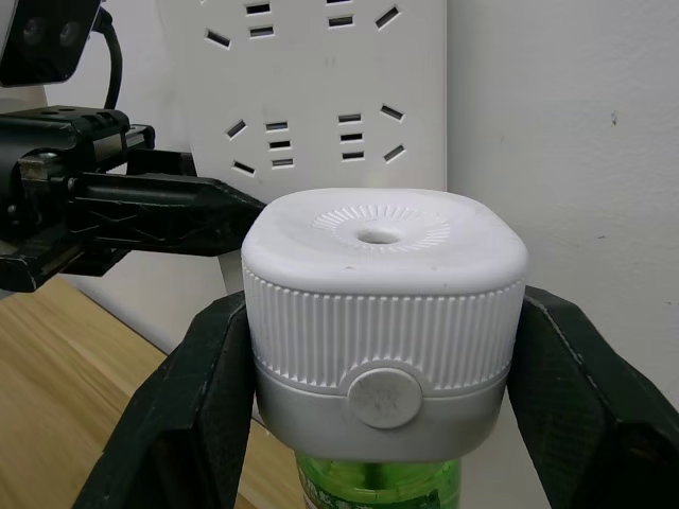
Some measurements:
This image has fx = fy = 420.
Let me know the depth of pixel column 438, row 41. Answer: 0.112 m
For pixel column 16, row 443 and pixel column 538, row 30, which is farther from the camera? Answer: pixel column 16, row 443
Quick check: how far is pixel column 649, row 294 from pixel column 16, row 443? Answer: 0.475 m
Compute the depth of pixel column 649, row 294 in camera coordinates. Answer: 0.144 m
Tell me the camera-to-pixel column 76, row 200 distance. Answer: 0.130 m
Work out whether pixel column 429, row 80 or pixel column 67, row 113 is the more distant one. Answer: pixel column 67, row 113
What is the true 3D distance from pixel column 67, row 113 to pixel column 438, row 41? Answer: 0.126 m
